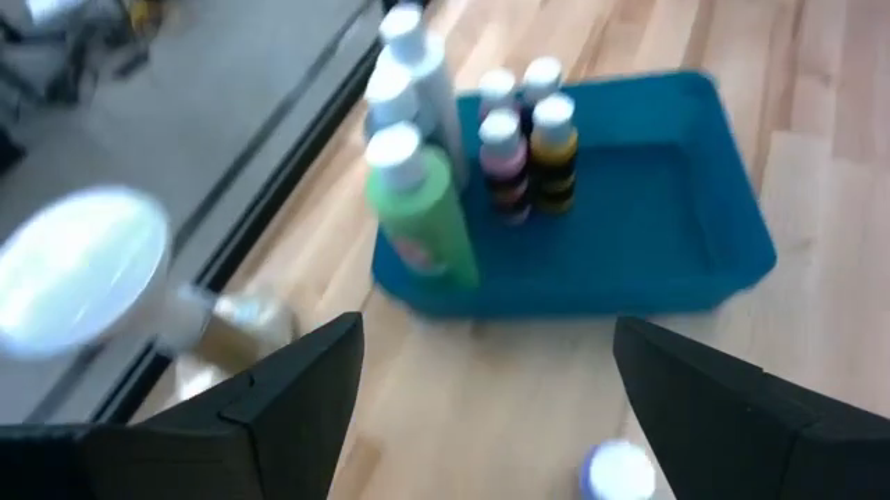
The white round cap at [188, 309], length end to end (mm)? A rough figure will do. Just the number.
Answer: 47
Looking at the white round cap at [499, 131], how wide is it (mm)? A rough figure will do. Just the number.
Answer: 27
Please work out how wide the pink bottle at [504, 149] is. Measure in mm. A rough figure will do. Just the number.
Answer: 31
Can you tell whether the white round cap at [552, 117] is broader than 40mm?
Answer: nope
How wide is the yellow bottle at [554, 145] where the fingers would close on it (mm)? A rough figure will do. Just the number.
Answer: 32
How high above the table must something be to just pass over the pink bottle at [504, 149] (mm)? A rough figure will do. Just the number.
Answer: 103
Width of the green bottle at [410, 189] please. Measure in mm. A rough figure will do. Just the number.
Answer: 45
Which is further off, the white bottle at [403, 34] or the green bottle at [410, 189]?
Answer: white bottle
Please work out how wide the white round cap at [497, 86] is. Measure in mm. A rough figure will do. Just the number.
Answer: 25
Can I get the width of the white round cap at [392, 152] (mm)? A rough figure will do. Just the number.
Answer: 27
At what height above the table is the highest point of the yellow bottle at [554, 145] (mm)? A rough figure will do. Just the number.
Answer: 102
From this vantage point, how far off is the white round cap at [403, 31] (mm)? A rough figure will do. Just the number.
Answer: 279
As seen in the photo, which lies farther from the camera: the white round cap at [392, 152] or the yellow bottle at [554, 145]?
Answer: yellow bottle
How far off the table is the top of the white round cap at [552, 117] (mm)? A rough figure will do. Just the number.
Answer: 102
